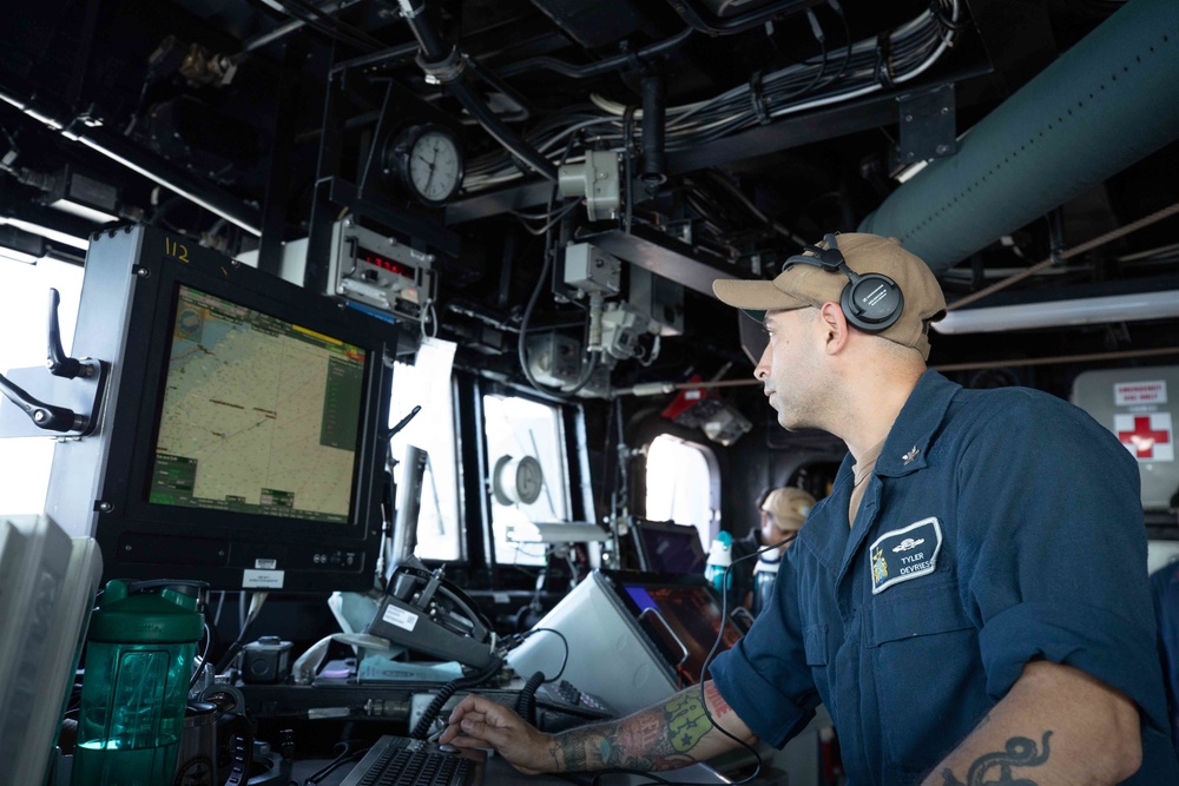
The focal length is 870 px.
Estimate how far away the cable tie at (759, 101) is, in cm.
248.8
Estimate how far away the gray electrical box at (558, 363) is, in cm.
426.6
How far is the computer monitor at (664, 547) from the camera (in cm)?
409.2
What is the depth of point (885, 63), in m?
2.32
